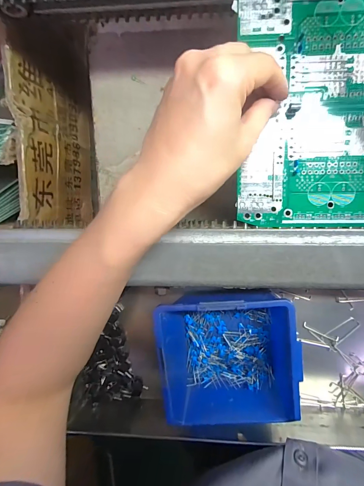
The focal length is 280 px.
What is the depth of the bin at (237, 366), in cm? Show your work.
Edge pixels: (157, 355), (302, 355)
Physical span: about 14.0 cm
Span in the image = 302 - 157 = 145 px
Depth = focal length * physical span / span in the image = 280 * 14.0 / 145 = 27.0 cm
